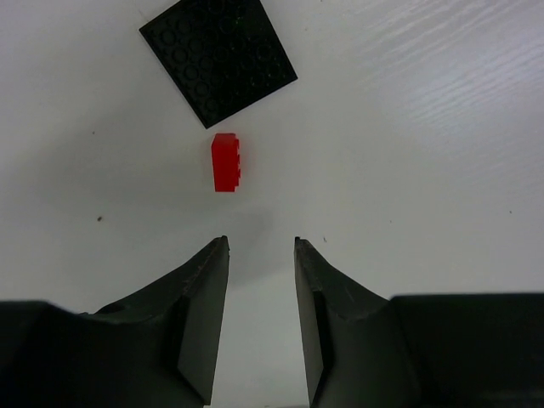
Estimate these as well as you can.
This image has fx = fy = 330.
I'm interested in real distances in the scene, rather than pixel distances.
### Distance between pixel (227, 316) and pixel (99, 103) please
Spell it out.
one hundred fifty-five millimetres

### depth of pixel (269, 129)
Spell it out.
one hundred fifty-eight millimetres

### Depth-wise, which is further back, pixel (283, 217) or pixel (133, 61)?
pixel (283, 217)

